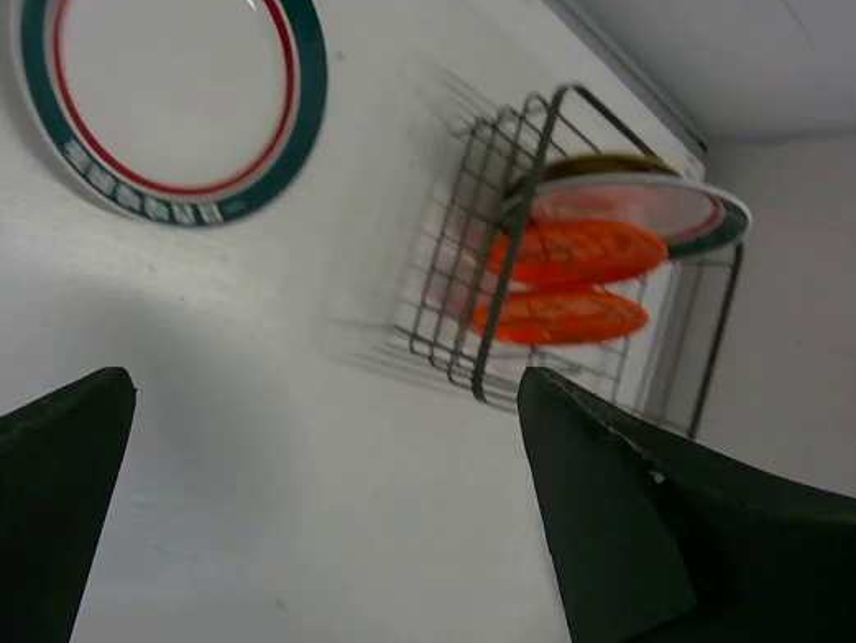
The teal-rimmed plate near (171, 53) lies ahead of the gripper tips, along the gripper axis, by 10.9 in.
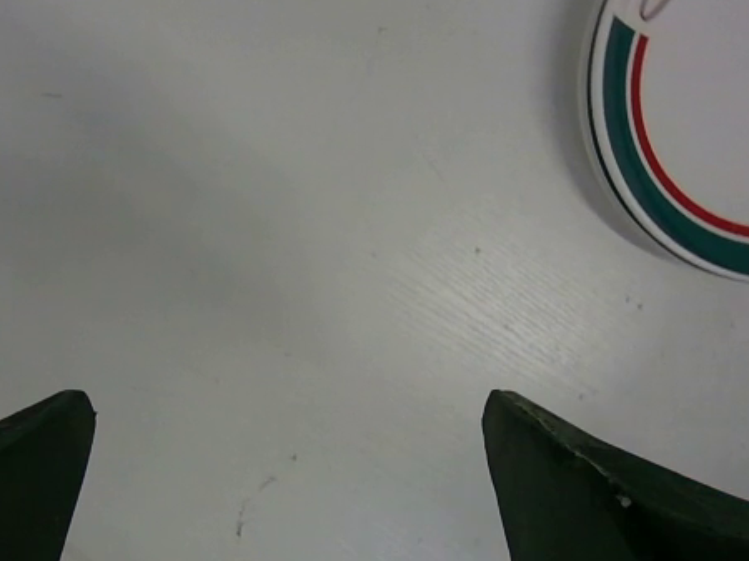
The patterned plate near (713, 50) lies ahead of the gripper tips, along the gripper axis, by 8.9 in.
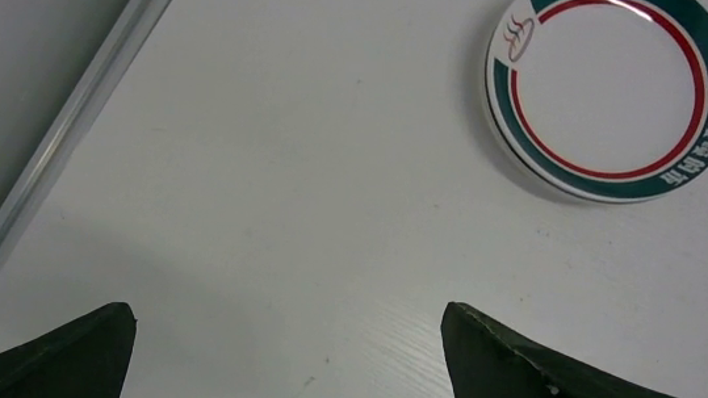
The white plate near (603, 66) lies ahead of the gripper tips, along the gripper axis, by 12.3 in.
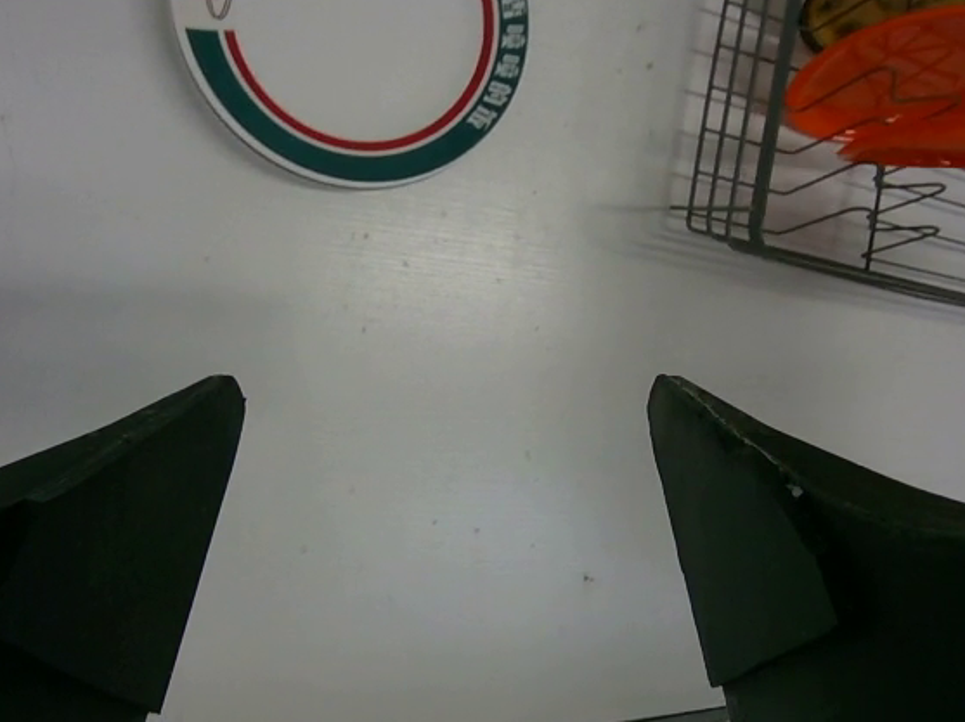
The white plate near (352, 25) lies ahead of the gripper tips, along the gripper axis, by 11.8 in.
